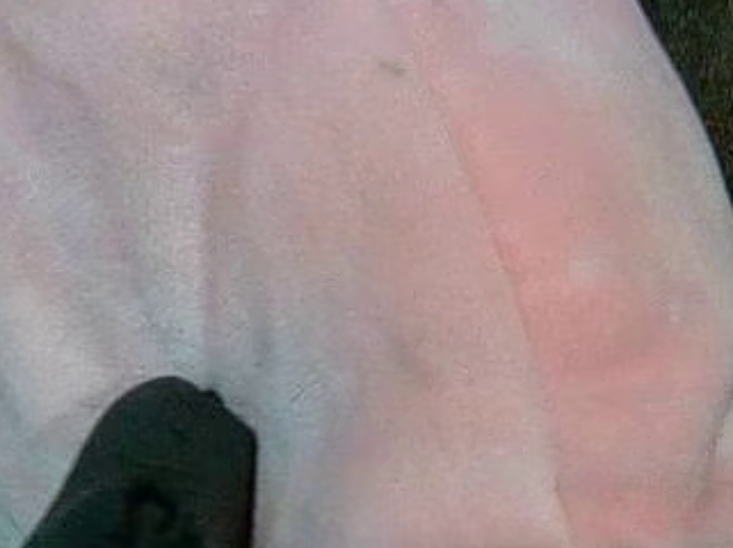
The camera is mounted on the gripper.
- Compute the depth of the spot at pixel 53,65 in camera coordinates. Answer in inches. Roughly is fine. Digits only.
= 4
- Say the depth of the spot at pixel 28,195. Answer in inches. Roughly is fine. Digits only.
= 4
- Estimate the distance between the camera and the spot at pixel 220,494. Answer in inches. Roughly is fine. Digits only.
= 3
